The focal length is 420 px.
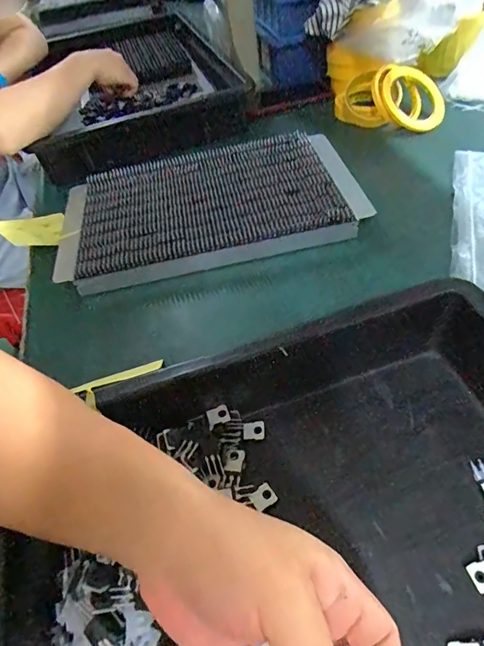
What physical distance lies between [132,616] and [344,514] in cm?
15.3

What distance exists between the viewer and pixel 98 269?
47.8cm

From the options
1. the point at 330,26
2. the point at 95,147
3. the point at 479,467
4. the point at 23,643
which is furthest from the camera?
the point at 330,26

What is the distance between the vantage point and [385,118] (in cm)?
67.4

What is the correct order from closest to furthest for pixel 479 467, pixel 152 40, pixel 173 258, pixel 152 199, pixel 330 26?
pixel 479 467, pixel 173 258, pixel 152 199, pixel 330 26, pixel 152 40

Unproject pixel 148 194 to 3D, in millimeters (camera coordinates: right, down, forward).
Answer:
(-126, -173, 567)

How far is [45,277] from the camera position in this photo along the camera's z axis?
0.494 metres

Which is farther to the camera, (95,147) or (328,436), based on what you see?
(95,147)

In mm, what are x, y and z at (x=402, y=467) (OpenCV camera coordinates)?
(122, 109, 320)

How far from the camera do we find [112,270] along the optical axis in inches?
18.93

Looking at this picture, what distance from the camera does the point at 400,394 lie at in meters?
0.351

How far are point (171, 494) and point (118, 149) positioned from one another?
616mm

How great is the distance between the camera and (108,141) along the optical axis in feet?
2.121

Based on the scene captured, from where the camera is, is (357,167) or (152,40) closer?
(357,167)

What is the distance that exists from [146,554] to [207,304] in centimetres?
30.5

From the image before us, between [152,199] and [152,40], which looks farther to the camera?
[152,40]

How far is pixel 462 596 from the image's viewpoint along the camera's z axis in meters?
0.259

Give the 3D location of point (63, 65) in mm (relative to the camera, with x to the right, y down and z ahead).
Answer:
(-271, -392, 641)

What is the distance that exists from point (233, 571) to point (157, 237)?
400 mm

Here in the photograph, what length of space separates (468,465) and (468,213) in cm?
32.1

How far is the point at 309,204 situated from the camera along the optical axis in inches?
20.20

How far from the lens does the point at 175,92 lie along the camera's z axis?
0.847 metres

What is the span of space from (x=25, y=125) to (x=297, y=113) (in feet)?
1.670
